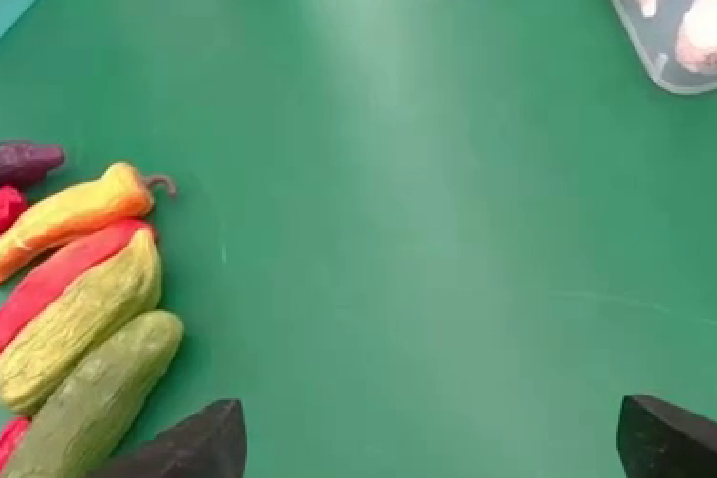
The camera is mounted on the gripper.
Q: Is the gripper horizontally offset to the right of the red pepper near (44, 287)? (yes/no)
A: Yes.
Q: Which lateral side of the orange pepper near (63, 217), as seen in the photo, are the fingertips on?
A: Right.
